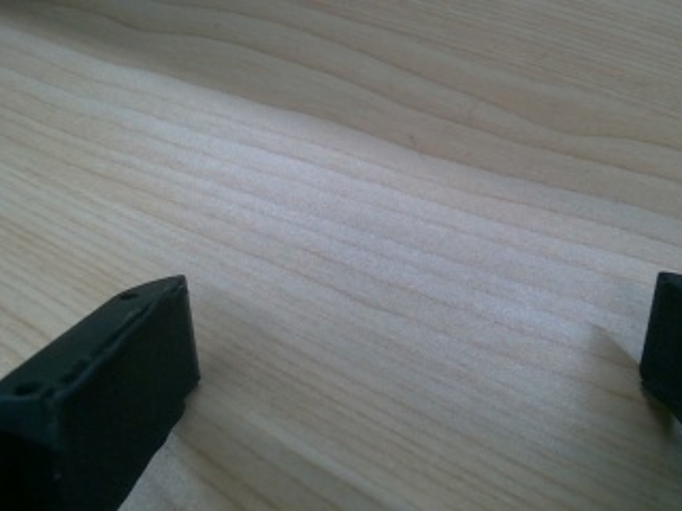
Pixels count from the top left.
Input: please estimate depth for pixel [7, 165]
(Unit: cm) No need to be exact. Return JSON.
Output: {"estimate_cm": 13}
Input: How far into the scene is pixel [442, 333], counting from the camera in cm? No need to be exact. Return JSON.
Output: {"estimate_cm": 10}
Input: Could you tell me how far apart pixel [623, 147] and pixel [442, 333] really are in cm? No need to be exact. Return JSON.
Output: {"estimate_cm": 7}
